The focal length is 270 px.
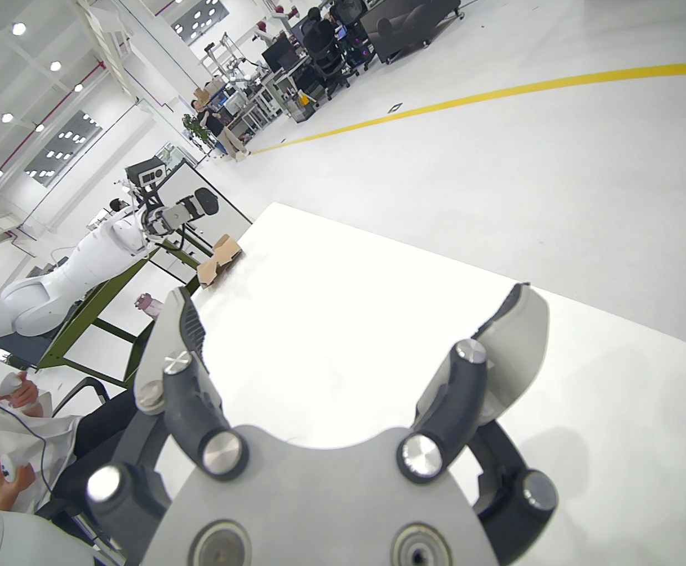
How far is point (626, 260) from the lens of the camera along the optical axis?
2.346 ft

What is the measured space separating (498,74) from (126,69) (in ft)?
20.396

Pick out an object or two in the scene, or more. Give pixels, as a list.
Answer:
- carton (217, 260)

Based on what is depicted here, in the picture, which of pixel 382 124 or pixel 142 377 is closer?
pixel 142 377

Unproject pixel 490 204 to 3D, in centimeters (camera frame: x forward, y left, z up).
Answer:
(112.1, -64.5, 34.8)

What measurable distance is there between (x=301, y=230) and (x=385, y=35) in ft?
9.309

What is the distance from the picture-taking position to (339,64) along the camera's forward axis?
3031 millimetres

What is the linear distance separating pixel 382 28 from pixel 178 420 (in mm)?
3295

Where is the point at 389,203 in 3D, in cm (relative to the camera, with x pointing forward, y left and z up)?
(155.3, -27.9, 48.3)

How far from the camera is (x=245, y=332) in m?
0.515

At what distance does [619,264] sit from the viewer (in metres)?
0.723

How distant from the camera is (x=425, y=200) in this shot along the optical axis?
4.540 ft

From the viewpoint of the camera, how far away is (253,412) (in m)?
0.392

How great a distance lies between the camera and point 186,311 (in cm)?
9.6

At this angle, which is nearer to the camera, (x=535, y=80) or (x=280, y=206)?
(x=280, y=206)

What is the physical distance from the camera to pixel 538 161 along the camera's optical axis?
108.5 cm

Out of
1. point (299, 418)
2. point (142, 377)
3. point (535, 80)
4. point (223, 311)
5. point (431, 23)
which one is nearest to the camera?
point (142, 377)

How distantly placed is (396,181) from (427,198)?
0.350 metres
